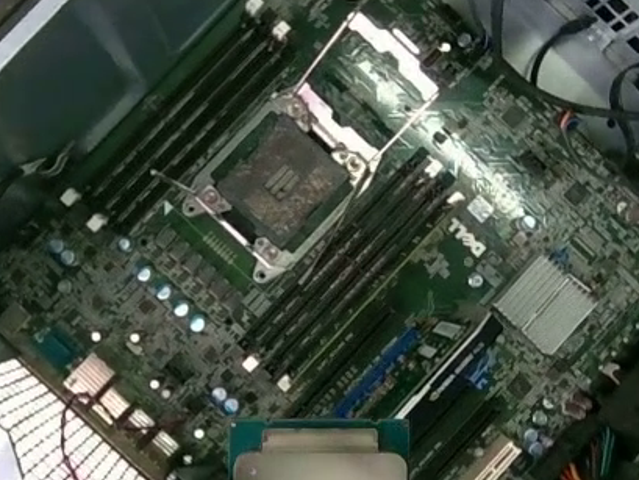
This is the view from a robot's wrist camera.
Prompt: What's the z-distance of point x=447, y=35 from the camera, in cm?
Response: 37.2 centimeters

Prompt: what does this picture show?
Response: it shows the inside of a computer with a green circuit board, an open square socket, and a chip with a metal lid at the bottom edge.

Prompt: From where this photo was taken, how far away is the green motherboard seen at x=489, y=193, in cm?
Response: 37.0 centimeters

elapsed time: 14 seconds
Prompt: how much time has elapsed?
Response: 14 seconds have elapsed.

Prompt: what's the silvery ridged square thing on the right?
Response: a heatsink

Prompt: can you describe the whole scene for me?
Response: a green board full of small components sits inside a computer case, with a square cpu socket held in a metal frame and long dark slots on both sides of it. there's a finned metal heatsink on the right and some dark cables in the top right corner. at the bottom edge, a processor with a metal lid is in view close to the camera.

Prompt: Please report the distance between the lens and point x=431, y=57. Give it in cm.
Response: 35.7 centimeters

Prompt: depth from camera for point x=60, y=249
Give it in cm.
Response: 33.8 centimeters

